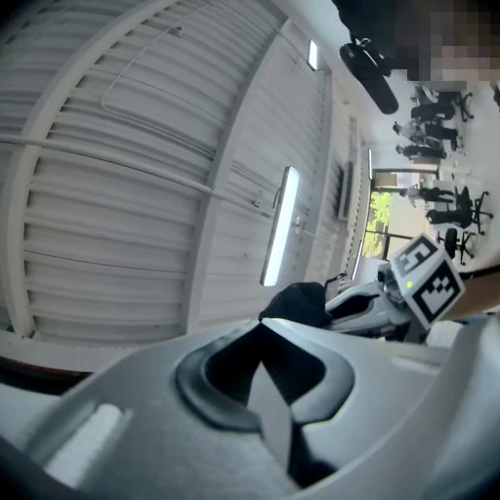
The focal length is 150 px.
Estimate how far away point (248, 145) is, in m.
1.299
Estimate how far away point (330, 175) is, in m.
2.409
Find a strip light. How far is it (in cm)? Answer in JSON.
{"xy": [277, 227], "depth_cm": 119.0}
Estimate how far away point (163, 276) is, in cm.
106.1
